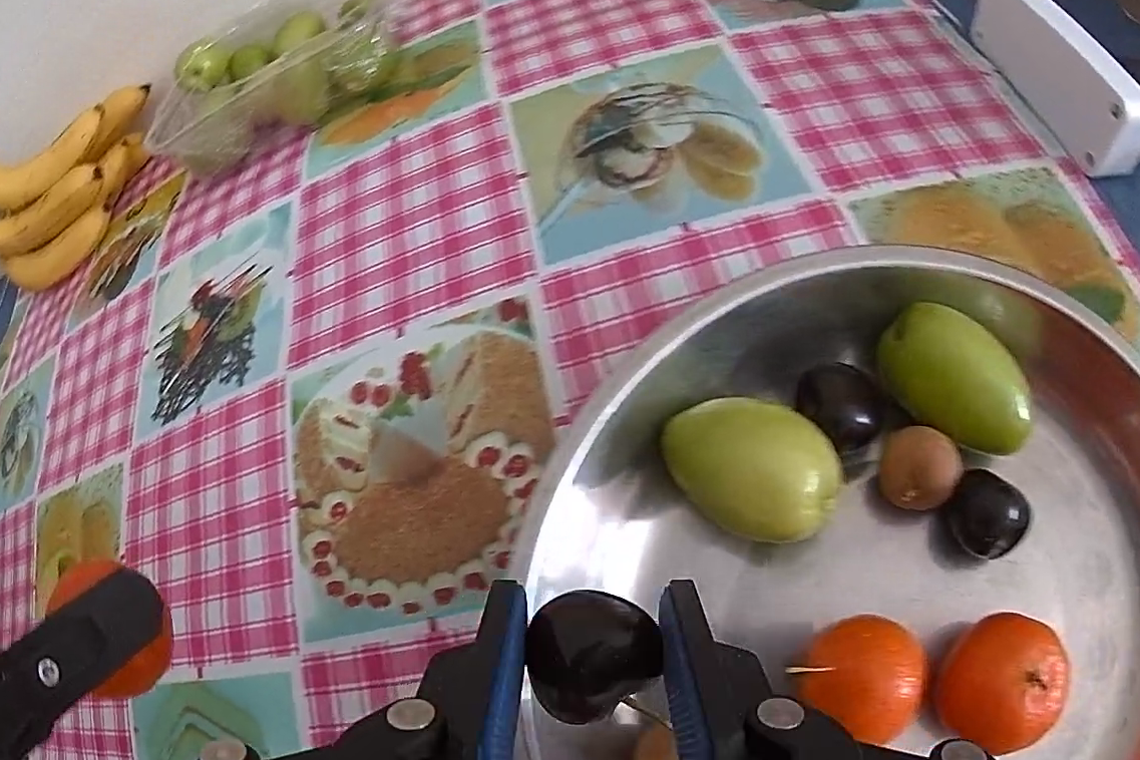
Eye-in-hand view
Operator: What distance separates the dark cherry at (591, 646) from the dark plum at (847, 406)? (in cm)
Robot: 10.6 cm.
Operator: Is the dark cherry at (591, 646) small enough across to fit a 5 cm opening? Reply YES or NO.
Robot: YES.
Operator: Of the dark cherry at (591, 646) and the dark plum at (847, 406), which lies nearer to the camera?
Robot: The dark cherry.
